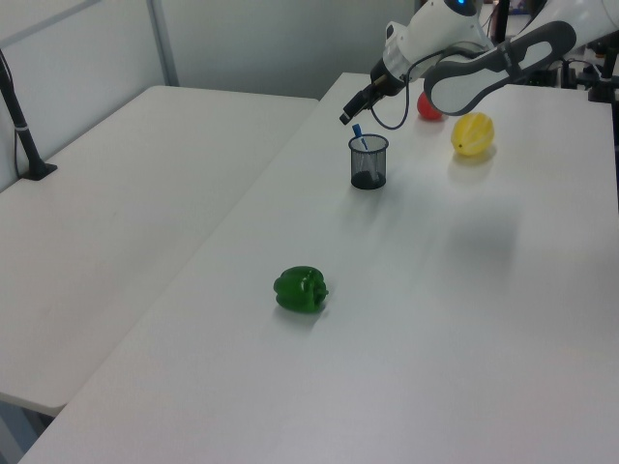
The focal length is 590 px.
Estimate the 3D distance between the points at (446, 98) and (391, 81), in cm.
17.0
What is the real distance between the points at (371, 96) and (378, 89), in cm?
2.1
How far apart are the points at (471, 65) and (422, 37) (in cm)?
12.0
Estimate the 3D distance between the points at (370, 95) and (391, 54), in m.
0.10
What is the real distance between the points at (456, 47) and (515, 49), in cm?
13.7
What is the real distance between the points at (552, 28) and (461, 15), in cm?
16.4
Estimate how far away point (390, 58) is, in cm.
112.7
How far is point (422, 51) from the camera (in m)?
1.08
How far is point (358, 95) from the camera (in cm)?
118.3
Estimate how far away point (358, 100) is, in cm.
118.8
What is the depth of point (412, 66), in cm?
110.9
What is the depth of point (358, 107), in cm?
119.6
